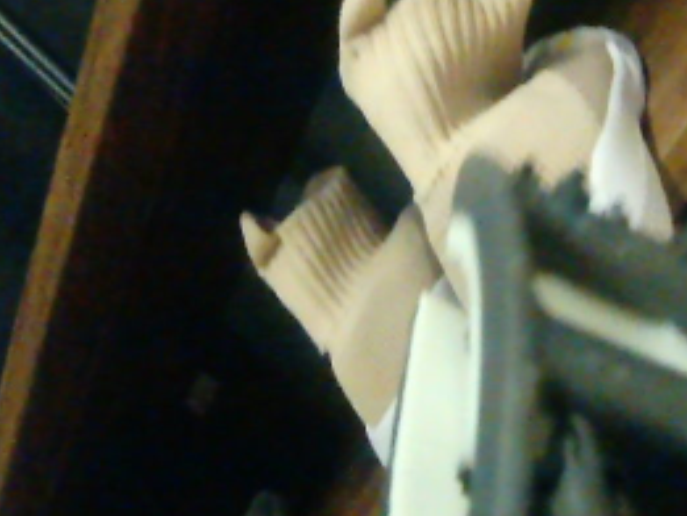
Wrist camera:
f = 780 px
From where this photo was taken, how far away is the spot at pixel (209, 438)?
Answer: 41.3 cm.
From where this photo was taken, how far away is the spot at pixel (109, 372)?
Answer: 31.2 cm.
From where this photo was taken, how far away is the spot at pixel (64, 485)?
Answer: 33.4 cm.
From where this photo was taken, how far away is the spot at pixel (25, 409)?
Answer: 27.0 cm.
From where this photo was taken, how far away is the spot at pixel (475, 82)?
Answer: 17.8 cm.
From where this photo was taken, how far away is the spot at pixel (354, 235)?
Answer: 22.6 cm.
